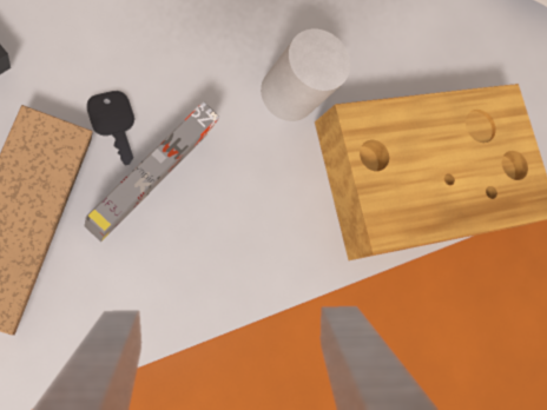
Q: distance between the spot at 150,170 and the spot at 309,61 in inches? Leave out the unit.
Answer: 4.3
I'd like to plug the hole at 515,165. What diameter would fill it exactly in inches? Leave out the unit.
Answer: 0.8
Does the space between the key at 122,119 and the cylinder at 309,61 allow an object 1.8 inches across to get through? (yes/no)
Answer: yes
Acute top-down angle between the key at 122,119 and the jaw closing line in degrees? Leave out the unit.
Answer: 71
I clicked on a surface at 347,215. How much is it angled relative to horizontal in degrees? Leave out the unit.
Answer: 90
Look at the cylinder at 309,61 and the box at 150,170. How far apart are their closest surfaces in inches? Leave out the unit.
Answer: 1.7
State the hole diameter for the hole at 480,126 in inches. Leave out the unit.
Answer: 0.9
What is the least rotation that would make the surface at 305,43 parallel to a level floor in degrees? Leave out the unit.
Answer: 0
